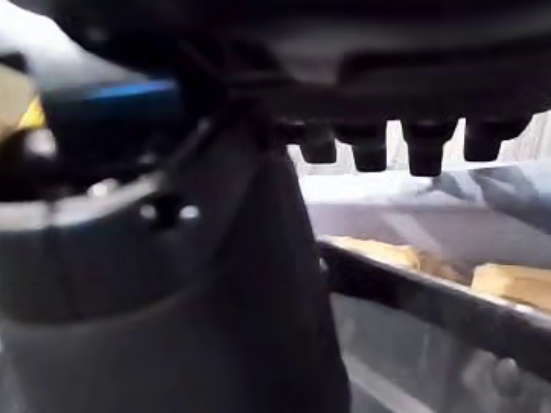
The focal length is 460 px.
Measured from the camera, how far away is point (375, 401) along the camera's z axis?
121 millimetres

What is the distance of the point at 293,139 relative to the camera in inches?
3.00

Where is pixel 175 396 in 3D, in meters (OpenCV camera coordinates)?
(-0.011, 0.021, 0.054)

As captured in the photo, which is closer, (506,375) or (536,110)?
(536,110)

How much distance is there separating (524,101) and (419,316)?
0.200 ft

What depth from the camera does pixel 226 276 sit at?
5.3 cm

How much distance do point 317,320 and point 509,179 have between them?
0.258ft

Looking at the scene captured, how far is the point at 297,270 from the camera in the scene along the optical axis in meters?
0.063

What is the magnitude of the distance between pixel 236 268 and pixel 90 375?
1.9 cm

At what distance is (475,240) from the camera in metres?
0.125

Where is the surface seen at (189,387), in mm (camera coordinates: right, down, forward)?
(-9, 20, 54)

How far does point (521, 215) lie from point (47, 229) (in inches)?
4.30

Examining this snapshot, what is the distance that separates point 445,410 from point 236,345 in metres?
0.075

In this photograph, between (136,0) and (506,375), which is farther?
(506,375)

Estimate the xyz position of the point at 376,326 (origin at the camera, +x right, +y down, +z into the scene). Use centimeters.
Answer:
(2.6, 3.2, 11.7)

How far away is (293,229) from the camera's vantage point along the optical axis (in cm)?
6.3

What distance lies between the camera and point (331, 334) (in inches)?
2.87

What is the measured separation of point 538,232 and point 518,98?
6.7 cm

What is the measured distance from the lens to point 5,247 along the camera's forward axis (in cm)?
4.8

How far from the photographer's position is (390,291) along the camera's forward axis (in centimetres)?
11.0

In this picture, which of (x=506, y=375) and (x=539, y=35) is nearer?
(x=539, y=35)
